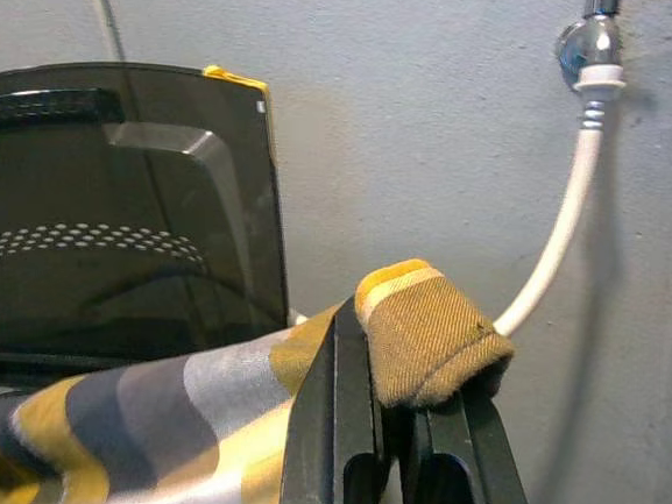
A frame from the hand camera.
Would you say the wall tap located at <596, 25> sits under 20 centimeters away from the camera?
no

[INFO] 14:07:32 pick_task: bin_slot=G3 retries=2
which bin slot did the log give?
G3

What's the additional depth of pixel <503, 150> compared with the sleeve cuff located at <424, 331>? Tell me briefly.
The difference in camera distance, pixel <503, 150> minus the sleeve cuff located at <424, 331>, is 34.8 centimeters.

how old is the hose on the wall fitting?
Can't tell from the photo.

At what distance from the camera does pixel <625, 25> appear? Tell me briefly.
Measured from the camera, pixel <625, 25> is 36.1 centimeters away.

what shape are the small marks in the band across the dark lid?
They're small rounded ovals.

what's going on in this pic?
A black gripper is holding a patterned yellow, grey and navy cloth in front of a grey-blue wall, with a dark raised lid on the left and a white hose running from a metal wall fitting on the right.

